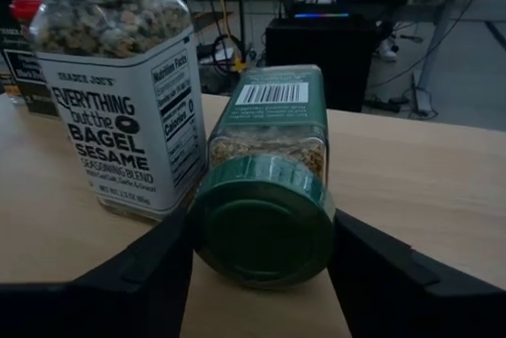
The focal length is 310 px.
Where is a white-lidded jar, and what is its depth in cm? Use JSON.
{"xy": [126, 98], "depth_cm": 10.1}
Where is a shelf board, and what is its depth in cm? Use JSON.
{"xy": [417, 184], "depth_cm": 14.7}
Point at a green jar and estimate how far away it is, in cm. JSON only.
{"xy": [268, 160], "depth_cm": 8.9}
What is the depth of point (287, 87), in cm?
12.9
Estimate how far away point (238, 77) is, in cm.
240.6
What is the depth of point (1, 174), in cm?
17.6
